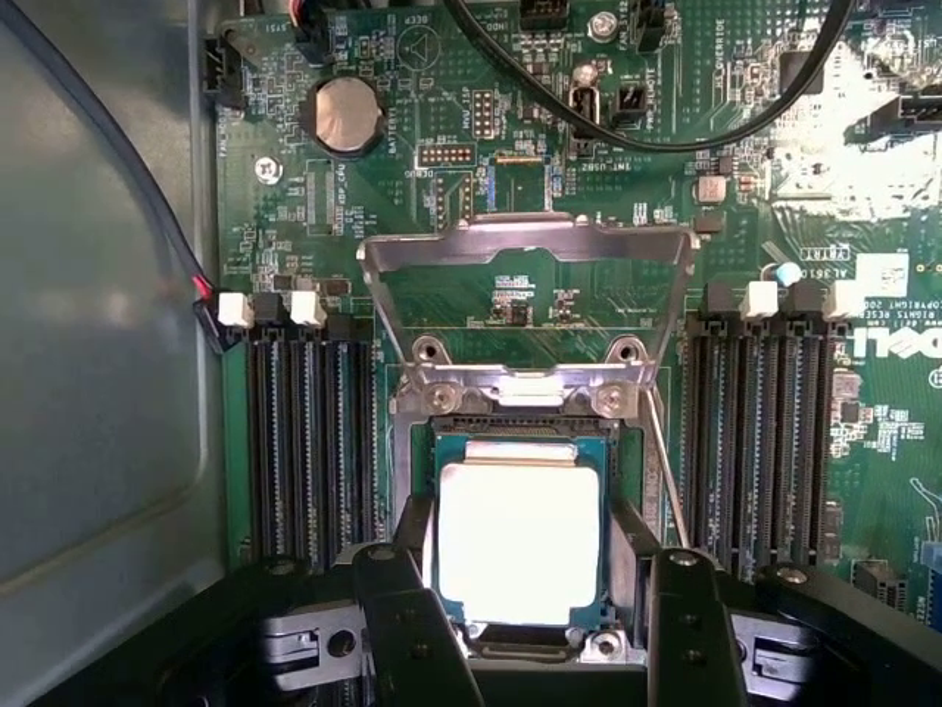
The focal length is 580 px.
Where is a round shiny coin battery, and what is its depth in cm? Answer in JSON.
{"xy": [343, 114], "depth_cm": 16.1}
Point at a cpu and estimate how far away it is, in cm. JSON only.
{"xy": [518, 538], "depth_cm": 14.3}
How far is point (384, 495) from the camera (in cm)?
17.2
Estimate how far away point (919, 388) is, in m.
0.156
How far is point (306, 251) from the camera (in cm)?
17.0
